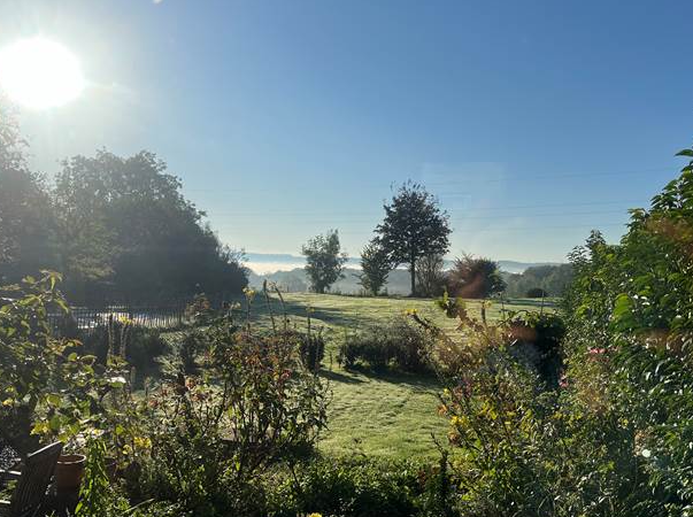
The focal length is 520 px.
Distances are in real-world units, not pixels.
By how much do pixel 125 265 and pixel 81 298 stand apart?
34.1 ft

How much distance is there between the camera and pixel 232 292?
40888 millimetres

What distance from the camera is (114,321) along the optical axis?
15554 mm

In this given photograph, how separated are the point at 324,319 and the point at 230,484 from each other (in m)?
18.8

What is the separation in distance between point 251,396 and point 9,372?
2.73 meters

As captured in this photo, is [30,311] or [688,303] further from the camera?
[688,303]

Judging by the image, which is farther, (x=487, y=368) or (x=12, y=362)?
(x=487, y=368)

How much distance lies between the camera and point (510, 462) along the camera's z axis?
4.05 metres

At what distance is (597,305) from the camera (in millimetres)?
5437

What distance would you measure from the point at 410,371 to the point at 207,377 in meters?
9.81

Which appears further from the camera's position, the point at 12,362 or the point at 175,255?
the point at 175,255

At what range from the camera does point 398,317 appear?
1672 cm

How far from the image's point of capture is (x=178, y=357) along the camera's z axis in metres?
10.4

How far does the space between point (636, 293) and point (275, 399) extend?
2.89 meters

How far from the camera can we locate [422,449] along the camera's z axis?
23.0 ft

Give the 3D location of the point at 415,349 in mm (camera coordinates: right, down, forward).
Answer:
(1825, 2425, 13756)

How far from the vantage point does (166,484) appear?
424cm

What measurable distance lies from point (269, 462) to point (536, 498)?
231 centimetres

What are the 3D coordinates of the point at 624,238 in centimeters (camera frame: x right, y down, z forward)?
(244, -18, 458)

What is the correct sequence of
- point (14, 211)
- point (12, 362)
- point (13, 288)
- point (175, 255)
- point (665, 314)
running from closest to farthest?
1. point (12, 362)
2. point (13, 288)
3. point (665, 314)
4. point (14, 211)
5. point (175, 255)

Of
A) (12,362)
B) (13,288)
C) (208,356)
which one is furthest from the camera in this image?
(208,356)

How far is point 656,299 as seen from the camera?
293 centimetres

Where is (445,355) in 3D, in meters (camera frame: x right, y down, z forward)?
(1.05, 1.04, 5.54)
